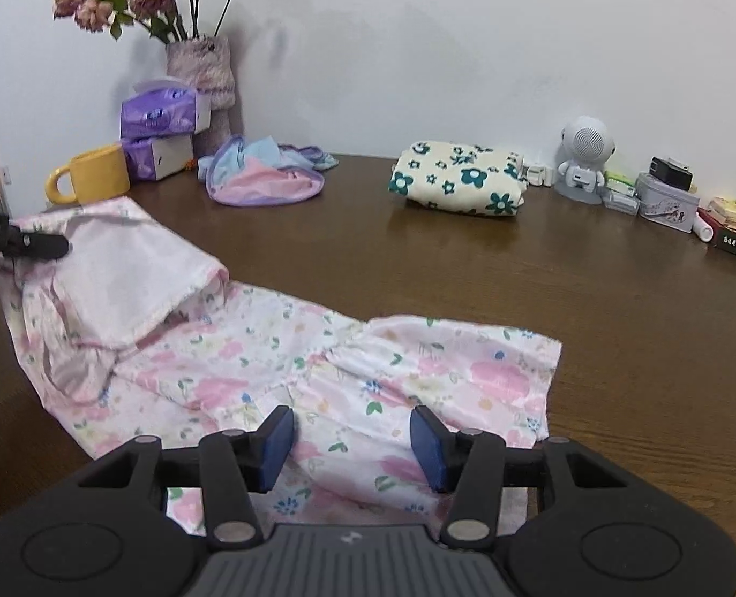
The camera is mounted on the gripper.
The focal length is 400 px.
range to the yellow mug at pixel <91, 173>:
0.470 meters
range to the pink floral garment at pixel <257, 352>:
0.223 meters
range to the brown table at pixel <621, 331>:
0.262 meters
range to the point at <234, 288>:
0.282 meters
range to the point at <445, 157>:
0.452 meters
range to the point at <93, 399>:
0.185 meters
